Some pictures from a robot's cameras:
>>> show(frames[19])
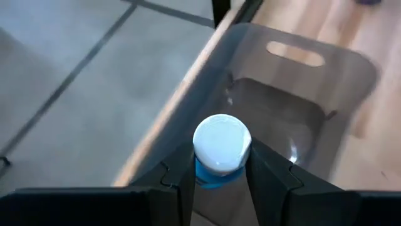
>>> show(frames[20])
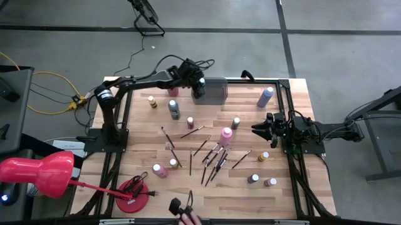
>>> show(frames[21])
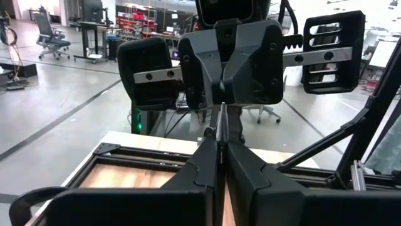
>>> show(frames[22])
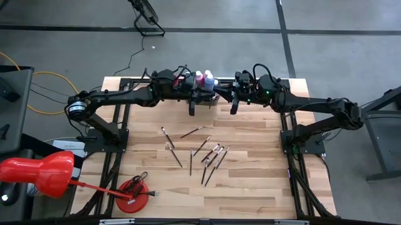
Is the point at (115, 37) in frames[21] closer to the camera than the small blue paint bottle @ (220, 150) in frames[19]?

No.

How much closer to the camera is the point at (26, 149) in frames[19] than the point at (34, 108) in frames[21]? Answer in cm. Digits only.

132.8

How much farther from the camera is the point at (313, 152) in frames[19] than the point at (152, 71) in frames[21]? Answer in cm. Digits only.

4.5

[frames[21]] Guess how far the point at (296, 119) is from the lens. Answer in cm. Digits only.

344.0

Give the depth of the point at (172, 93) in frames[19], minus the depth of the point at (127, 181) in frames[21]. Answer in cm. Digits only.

74.3

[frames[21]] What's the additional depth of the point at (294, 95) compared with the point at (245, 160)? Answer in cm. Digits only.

451.5

